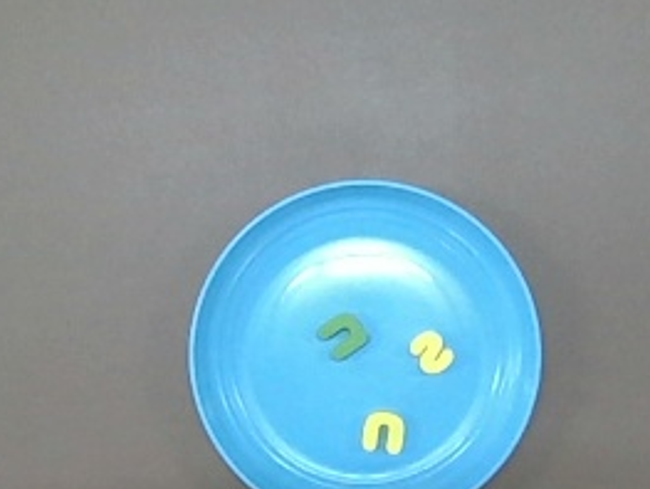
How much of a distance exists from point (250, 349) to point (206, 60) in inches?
6.60

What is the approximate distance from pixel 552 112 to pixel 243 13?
0.18m

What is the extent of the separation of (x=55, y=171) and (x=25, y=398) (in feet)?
0.45

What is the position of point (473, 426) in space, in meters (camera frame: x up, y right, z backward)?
(-0.105, 0.085, -0.545)

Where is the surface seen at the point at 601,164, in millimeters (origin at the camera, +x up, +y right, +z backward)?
(44, 156, -559)

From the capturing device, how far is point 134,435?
1.843ft

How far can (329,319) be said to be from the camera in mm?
554

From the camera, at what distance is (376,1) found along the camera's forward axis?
1.857 feet

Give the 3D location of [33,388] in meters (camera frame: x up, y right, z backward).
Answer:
(-0.087, -0.175, -0.564)

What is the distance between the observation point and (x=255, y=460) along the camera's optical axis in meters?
0.54

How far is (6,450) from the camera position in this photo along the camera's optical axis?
22.19 inches

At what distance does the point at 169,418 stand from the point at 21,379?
9.3 centimetres

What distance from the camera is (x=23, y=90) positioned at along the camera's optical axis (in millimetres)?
570

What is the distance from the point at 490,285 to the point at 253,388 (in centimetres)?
14.8

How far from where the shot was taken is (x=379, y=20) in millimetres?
566

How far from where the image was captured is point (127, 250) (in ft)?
1.86

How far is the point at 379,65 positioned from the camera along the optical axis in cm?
56.5

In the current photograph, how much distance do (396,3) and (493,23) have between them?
55 millimetres
